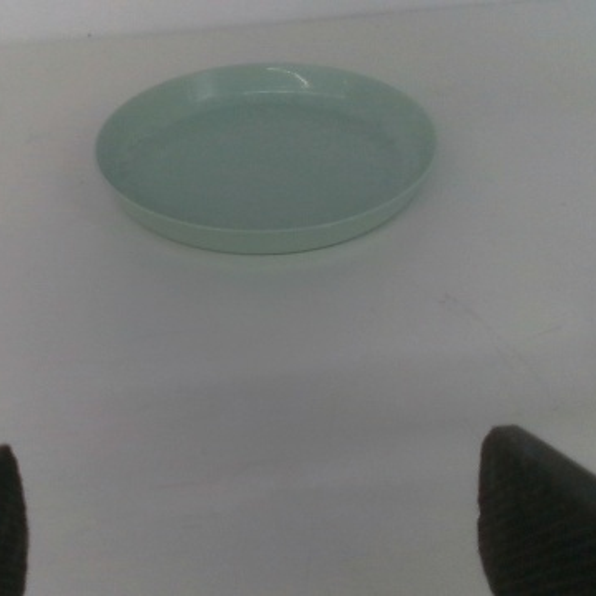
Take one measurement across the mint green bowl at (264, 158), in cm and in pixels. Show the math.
Physical span ≈ 18.3 cm
Edges: (98, 158), (431, 158)
Span in the image = 431 - 98 = 333 px
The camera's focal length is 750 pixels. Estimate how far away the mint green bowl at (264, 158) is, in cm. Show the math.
Distance = focal length × physical span / span in the image = 750 × 18.3 / 333 = 41.2 cm
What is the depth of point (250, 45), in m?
0.567
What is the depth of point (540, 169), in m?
0.410
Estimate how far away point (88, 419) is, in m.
0.290
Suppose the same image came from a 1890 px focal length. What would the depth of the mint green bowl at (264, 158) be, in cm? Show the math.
Distance = focal length × physical span / span in the image = 1890 × 18.3 / 333 = 103.9 cm
